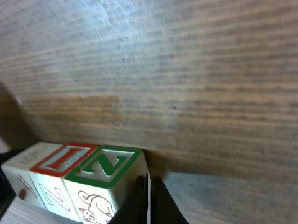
Input: Which one is closer to the lens, the spot at (x=196, y=126) or the red cube located at (x=67, y=158), in this image? Answer in a sentence.
Output: Of the spot at (x=196, y=126) and the red cube located at (x=67, y=158), nearest the camera position is the spot at (x=196, y=126).
Input: Which one is closer to the lens, the spot at (x=267, y=142) or the spot at (x=90, y=83), in this image? Answer in a sentence.
Output: Of the spot at (x=267, y=142) and the spot at (x=90, y=83), nearest the camera position is the spot at (x=267, y=142).
Input: What is the direct line distance between the spot at (x=90, y=83) and the green cube located at (x=107, y=171)? Measure in m. Answer in a sentence.
Output: The spot at (x=90, y=83) and the green cube located at (x=107, y=171) sit about 0.045 m from each other.
